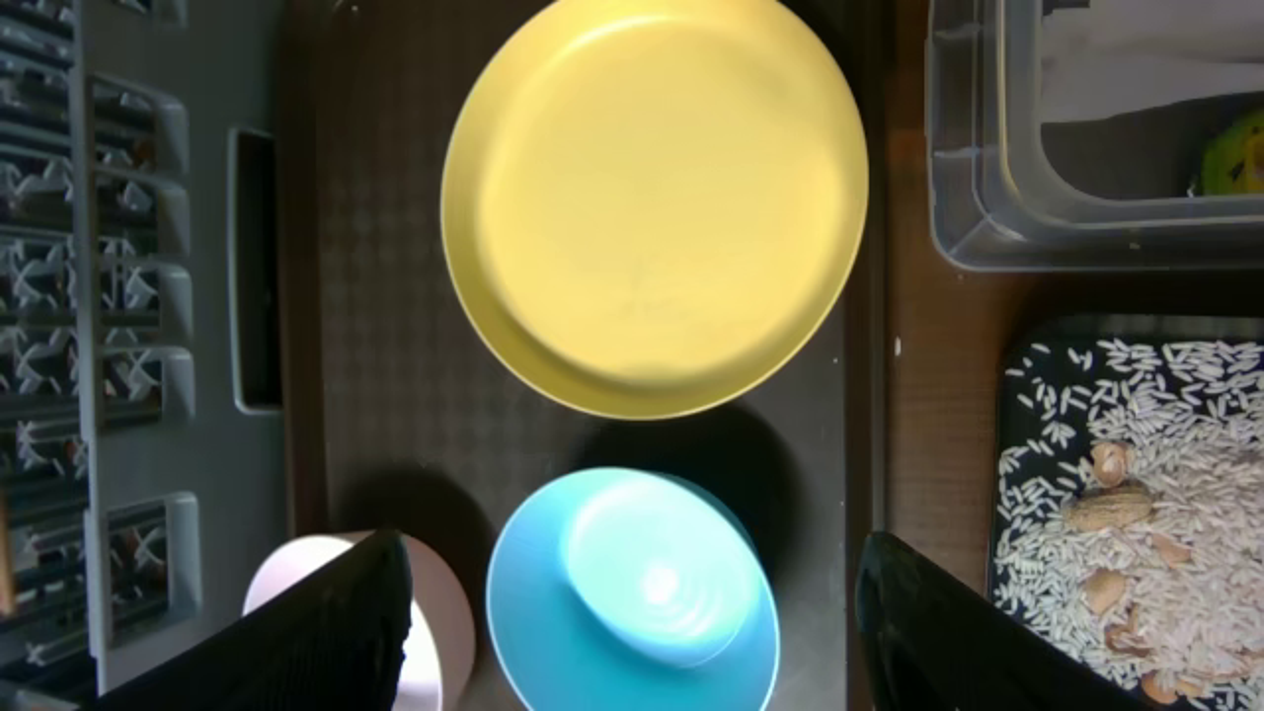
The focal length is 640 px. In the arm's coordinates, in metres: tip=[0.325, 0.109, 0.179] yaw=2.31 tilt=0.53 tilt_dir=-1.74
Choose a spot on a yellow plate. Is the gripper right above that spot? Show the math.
Yellow plate: pixel (656, 170)
Where the gripper would land: (775, 429)
Offset right in the picture ≈ -0.052 m
Offset up in the picture ≈ 0.109 m
Picture right, in the arm's axes = (cos(yaw), sin(yaw)) = (cos(2.31), sin(2.31)) = (-0.674, 0.739)
Picture up, in the arm's axes = (-sin(yaw), cos(yaw)) = (-0.739, -0.674)
Move = offset right × picture right + offset up × picture up = -0.052 × (-0.674, 0.739) + 0.109 × (-0.739, -0.674) = (-0.046, -0.112) m
Goal = tip + move = (0.325, 0.109) + (-0.046, -0.112) = (0.279, -0.003) m
Length of the move = √((-0.046)² + (-0.112)²) = 0.121 m
Lined up (within 0.02 m)? 0.121 ≥ 0.02, so no
